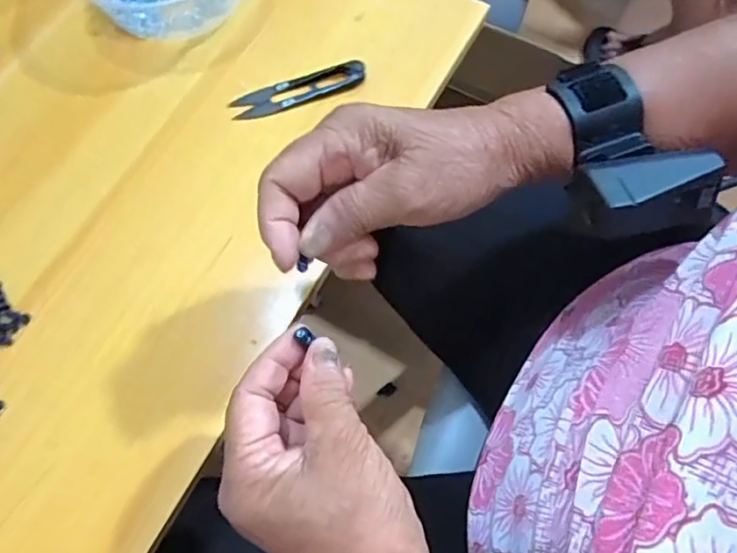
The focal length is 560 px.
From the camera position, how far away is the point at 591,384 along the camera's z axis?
0.886ft

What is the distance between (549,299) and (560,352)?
103 millimetres

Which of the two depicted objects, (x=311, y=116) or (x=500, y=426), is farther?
(x=311, y=116)

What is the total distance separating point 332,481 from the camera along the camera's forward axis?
0.231m

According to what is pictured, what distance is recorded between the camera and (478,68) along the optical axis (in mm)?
750

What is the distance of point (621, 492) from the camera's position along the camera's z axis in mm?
213

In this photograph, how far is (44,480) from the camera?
332 mm

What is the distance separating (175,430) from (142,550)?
0.222 feet

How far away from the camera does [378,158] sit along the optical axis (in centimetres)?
25.5

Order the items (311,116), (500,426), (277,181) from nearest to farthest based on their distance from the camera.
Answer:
1. (277,181)
2. (500,426)
3. (311,116)

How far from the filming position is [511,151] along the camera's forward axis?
264 mm

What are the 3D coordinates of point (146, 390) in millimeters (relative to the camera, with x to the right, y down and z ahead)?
(-137, 70, 349)

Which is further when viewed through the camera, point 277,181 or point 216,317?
point 216,317

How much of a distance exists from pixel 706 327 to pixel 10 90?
0.484 m

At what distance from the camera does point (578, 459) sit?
0.834 feet

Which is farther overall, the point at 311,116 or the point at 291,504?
the point at 311,116

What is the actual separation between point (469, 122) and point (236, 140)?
8.08 inches

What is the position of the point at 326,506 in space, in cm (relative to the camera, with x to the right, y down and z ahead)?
(-1.7, 9.3, 22.7)

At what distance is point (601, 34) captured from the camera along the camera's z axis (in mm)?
1063

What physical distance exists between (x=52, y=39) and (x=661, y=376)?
19.07 inches

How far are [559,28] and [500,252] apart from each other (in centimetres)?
84.4

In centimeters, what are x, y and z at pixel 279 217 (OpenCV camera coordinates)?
(-4.1, -2.7, 26.0)

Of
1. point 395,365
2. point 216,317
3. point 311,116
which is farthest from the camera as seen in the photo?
point 395,365
